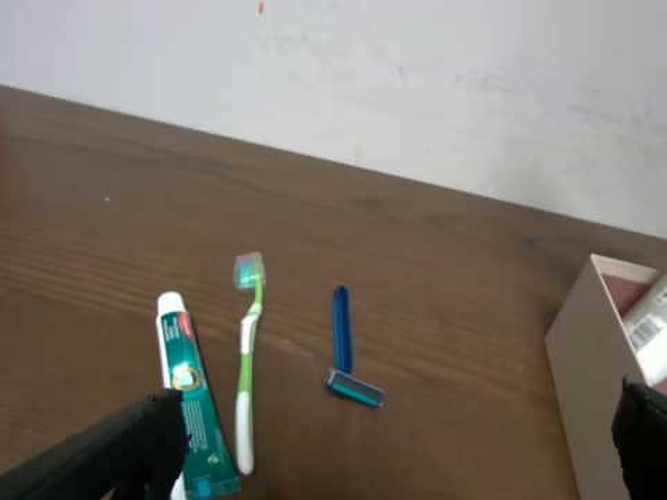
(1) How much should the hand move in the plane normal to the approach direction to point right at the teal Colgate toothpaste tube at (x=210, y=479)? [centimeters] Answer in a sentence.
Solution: The sideways and vertical offset from the gripper's axis to the teal Colgate toothpaste tube at (x=210, y=479) is 9cm to the left and 13cm down.
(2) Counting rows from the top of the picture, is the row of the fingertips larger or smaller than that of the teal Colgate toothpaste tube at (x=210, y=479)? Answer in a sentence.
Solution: The row number is smaller for the fingertips.
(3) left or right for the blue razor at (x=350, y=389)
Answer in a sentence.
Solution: The lateral correction needed for the blue razor at (x=350, y=389) is to the left.
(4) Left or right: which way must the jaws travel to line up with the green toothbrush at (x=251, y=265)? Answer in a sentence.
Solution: To bring the tool in line with the green toothbrush at (x=251, y=265), nudge it left.
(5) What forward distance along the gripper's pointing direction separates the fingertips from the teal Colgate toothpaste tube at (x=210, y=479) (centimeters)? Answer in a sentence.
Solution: The forward offset of the teal Colgate toothpaste tube at (x=210, y=479) from the gripper's fingertips along the gripper's pointing direction is 8cm.
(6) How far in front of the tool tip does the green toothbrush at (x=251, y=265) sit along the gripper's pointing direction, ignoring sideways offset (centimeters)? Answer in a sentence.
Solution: Looking down the gripper's axis, the fingertips are behind the green toothbrush at (x=251, y=265) by 26cm.
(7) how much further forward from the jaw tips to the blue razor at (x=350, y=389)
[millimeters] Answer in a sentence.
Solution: The axial distance from the jaws to the blue razor at (x=350, y=389) is 155mm.
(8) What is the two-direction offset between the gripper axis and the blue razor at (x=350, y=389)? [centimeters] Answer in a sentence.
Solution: Aligning the claw with the blue razor at (x=350, y=389) in the end effector's frame takes 3cm to the left and 14cm down.
